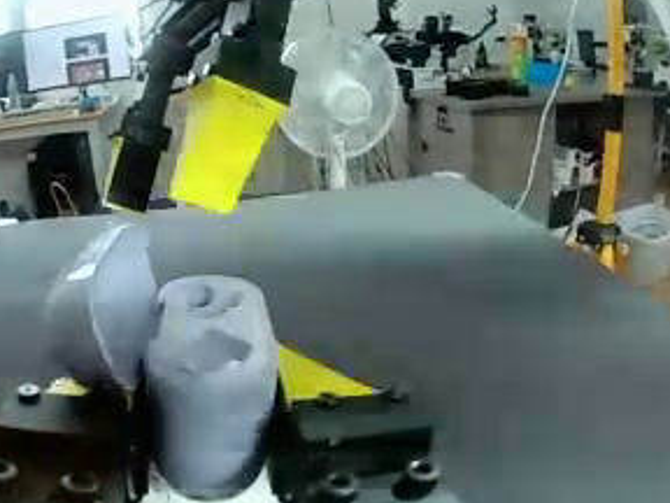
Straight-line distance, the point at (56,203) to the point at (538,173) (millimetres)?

About 1968mm.

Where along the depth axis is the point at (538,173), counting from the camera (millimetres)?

About 1691mm.

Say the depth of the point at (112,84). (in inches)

About 87.9in.

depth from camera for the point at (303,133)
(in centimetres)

About 117.9cm.

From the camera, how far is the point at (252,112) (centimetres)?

About 13.8cm.

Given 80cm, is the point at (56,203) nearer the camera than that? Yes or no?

No.

